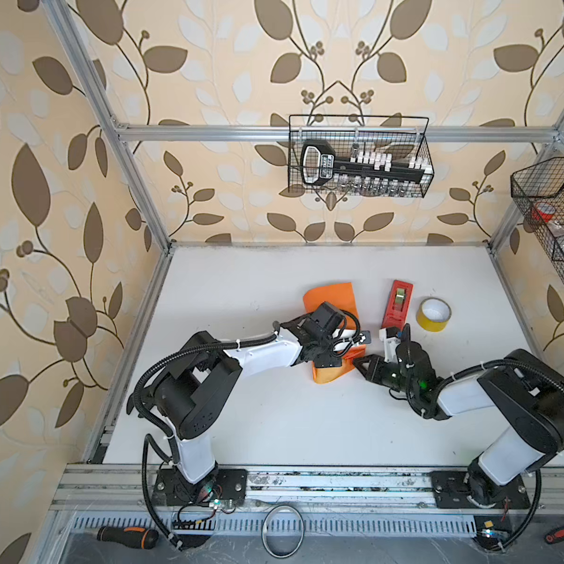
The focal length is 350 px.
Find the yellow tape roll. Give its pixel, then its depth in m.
(433, 314), 1.031 m
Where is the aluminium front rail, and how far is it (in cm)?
(80, 488), 77.1 cm
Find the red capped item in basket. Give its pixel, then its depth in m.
(540, 210), 0.883 m
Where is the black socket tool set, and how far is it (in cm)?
(364, 172), 85.7 cm
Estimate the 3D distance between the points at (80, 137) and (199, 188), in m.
0.343
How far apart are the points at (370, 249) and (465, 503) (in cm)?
75.9
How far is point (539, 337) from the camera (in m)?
1.041
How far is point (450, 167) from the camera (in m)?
1.027
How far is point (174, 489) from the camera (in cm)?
74.8
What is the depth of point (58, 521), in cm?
72.3
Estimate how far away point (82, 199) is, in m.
0.835
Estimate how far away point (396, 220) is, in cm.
117.6
